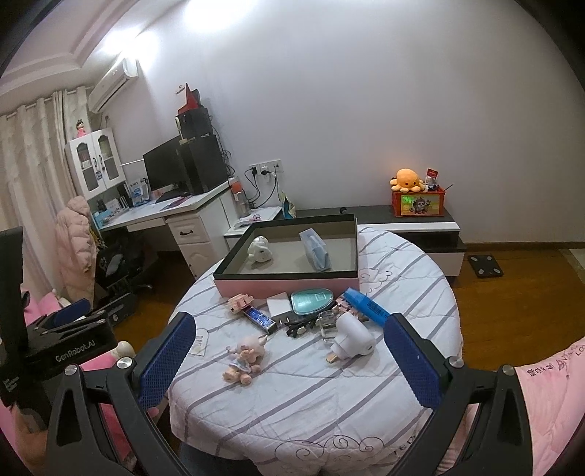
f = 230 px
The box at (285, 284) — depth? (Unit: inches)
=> 15.6 in
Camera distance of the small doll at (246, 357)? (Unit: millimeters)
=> 286 mm
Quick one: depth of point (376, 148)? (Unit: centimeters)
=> 126.1 cm
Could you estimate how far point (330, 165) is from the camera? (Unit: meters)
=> 1.411 m
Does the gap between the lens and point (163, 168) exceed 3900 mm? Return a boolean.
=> False
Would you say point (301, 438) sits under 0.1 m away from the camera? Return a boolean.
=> False
